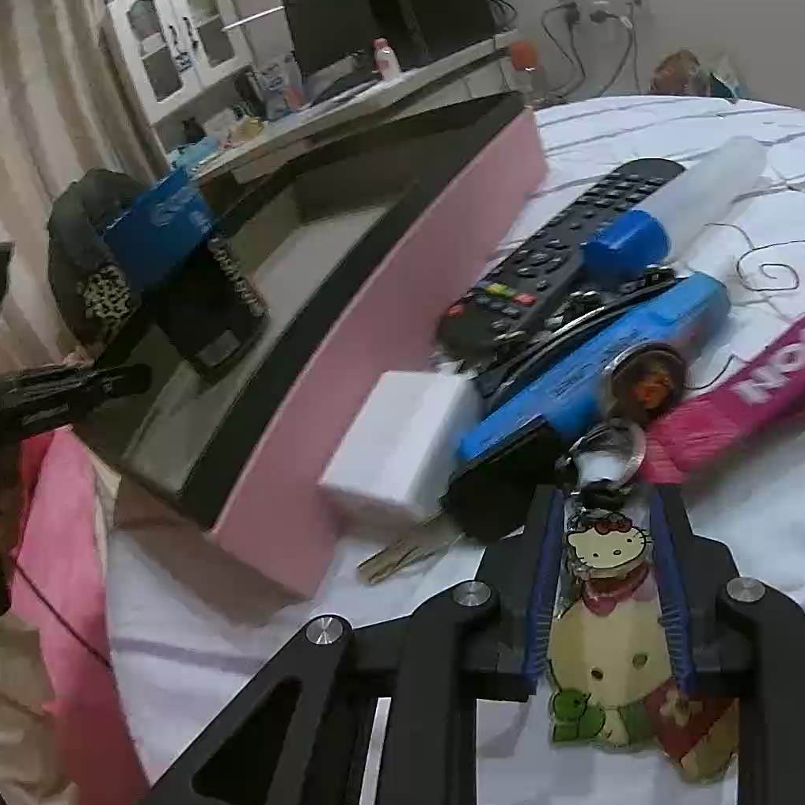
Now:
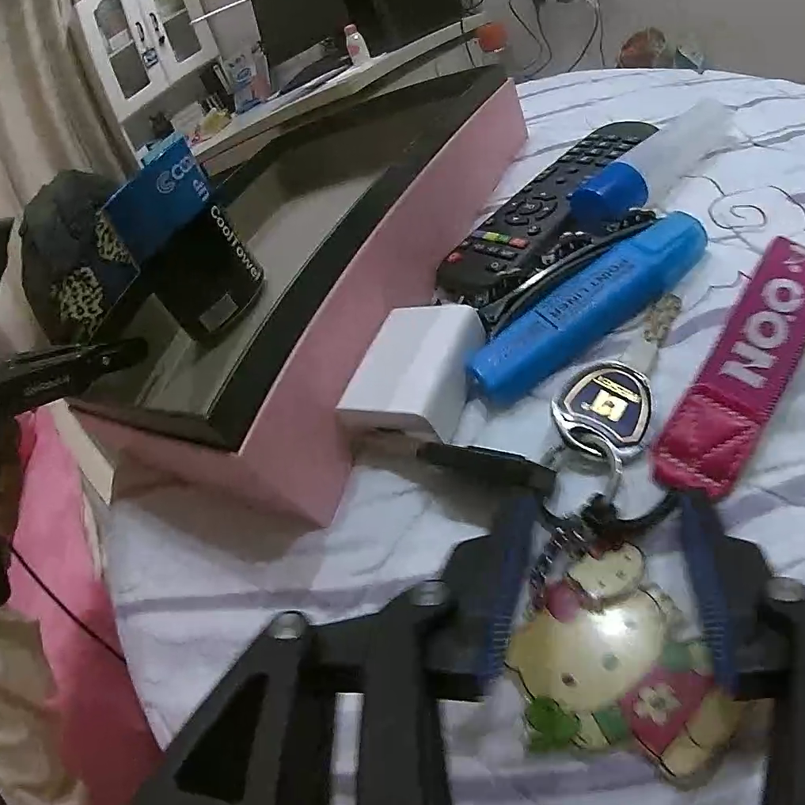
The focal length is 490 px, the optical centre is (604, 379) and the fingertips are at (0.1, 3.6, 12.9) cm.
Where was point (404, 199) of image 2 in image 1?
[407, 239]
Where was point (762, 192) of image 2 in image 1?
[795, 247]
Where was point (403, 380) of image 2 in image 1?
[389, 459]
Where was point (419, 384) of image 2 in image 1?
[406, 466]
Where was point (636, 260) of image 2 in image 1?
[649, 333]
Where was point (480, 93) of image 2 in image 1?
[493, 123]
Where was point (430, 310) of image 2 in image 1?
[423, 378]
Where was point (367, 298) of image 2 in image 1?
[364, 350]
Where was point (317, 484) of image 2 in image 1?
[300, 557]
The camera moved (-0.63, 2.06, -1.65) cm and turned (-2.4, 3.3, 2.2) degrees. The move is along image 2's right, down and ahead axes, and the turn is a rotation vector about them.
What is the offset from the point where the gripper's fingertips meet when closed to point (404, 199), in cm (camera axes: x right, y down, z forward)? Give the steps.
Match in image 1: (407, 239)
Lens distortion: too large to triangulate
Depth by eye ~ 18.1 cm
Right of the camera ~ -8.3 cm
Down from the camera ~ -7.5 cm
From the fingertips = (right, down, depth) - fingertips = (-8.3, -7.5, 18.1) - (0.1, 3.6, 12.9) = (-8.4, -11.1, 5.2) cm
Between the fingers? no
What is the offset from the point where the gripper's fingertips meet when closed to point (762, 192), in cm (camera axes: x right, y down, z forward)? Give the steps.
Match in image 1: (795, 247)
Lens distortion: too large to triangulate
Depth by eye ~ 20.9 cm
Right of the camera ~ 7.4 cm
Down from the camera ~ -8.8 cm
From the fingertips = (right, down, depth) - fingertips = (7.4, -8.8, 20.9) - (0.1, 3.6, 12.9) = (7.3, -12.4, 8.0) cm
Between the fingers? no
